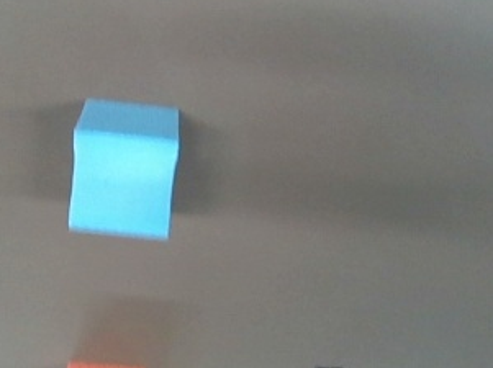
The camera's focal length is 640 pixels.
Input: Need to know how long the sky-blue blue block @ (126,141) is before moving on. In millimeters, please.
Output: 82 mm.
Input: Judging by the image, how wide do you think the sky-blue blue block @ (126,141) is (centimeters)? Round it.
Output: 6 cm, roughly.
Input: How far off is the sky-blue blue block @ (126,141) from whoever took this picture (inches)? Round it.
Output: It's about 14 in away.
